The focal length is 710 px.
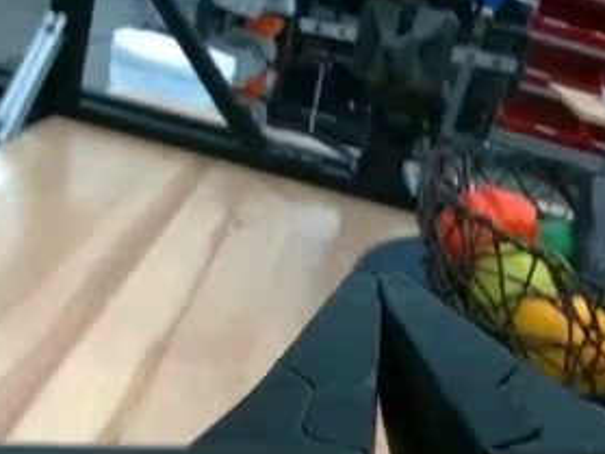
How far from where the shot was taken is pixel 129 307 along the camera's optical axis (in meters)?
0.45

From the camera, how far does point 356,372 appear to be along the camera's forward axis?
0.07m

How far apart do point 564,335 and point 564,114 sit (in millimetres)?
3502

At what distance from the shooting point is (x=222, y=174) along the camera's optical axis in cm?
70.5

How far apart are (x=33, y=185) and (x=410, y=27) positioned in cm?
32.7

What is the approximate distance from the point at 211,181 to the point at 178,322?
0.843ft

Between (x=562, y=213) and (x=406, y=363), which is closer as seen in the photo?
(x=406, y=363)

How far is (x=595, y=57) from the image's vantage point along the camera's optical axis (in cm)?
359.8

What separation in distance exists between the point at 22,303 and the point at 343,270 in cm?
25.3

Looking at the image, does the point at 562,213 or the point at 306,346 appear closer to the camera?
the point at 306,346

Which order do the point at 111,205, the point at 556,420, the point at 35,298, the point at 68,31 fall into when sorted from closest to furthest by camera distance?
the point at 556,420 < the point at 35,298 < the point at 111,205 < the point at 68,31

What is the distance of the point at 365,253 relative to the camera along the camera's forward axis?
613mm

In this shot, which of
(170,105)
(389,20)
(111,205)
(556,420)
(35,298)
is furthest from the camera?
(170,105)

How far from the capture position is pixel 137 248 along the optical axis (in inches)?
20.48

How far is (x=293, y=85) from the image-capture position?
3632 mm

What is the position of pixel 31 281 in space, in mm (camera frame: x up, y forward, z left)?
(-34, 442, 170)

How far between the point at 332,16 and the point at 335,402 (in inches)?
20.72

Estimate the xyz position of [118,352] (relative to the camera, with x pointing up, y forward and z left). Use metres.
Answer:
(-0.070, 0.401, 0.104)

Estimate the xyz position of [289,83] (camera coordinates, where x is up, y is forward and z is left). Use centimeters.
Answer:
(75.3, 363.9, 6.8)

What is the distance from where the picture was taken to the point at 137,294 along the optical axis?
0.46 meters

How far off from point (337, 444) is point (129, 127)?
0.72m

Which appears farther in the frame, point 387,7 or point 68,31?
point 68,31

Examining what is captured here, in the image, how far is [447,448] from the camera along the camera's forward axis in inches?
2.76
